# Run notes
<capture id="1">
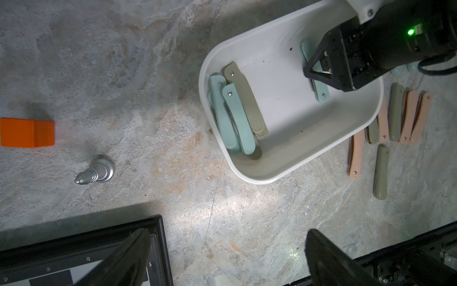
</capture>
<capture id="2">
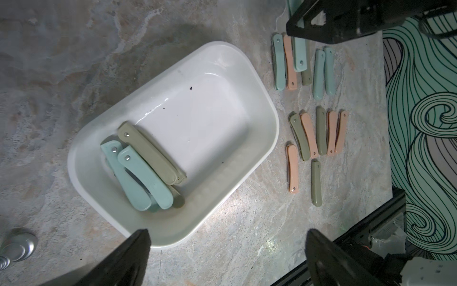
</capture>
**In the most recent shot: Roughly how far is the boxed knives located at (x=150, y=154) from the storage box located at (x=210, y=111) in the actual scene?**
approximately 4.3 in

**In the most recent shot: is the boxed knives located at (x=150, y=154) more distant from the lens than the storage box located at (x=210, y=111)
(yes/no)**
no

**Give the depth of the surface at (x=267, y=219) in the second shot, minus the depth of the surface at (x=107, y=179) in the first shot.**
4.6 in

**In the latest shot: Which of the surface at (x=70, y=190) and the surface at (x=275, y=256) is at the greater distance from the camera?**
the surface at (x=275, y=256)

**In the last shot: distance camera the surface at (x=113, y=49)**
approximately 8.5 in

